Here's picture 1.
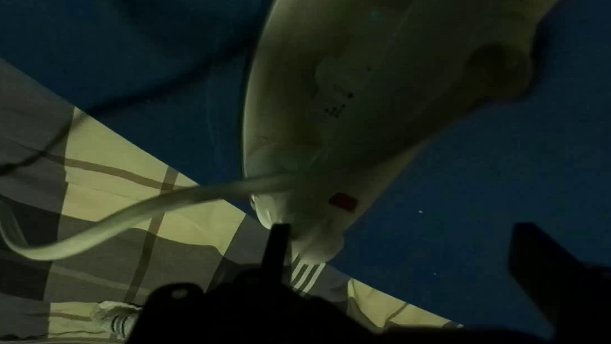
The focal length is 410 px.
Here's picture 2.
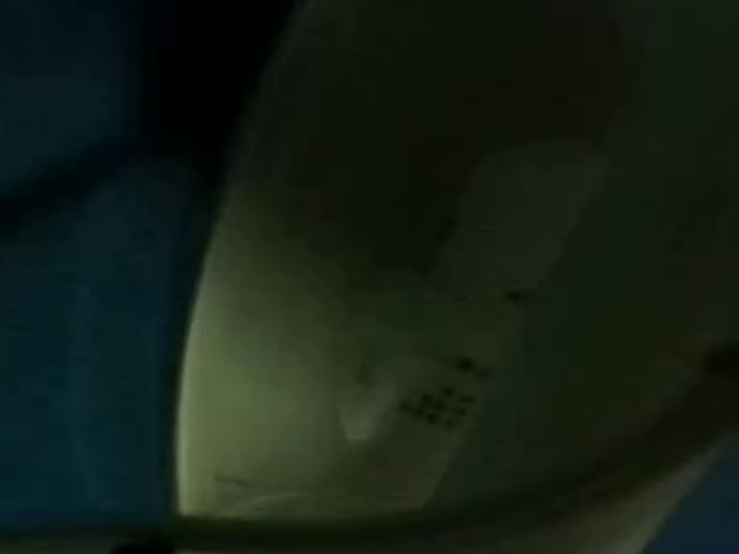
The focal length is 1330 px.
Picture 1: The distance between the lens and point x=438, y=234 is 35.0 centimeters.
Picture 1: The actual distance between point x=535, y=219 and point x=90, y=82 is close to 35.4 centimeters.
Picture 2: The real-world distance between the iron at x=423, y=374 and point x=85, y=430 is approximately 12.4 centimeters.
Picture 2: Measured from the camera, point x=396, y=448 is 25.9 centimeters away.
